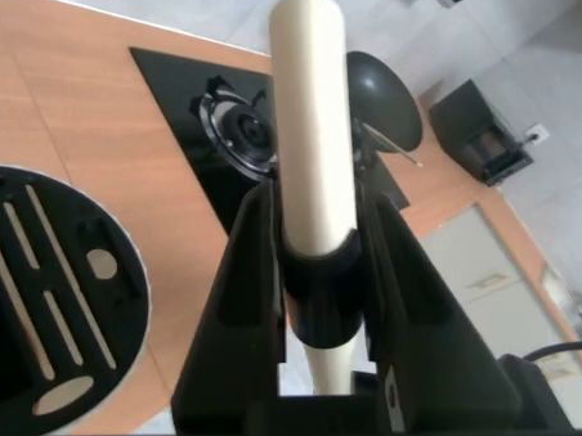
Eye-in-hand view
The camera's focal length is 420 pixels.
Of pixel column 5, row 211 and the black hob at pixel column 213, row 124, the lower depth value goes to pixel column 5, row 211.
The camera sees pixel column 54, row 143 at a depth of 19.6 inches.
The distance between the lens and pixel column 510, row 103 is 66.9 inches.
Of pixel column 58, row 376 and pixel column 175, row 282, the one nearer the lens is pixel column 58, row 376.
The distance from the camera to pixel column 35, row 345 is 7.3 inches.
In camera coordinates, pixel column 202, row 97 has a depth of 30.8 inches.
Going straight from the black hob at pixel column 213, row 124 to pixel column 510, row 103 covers 57.1 inches.
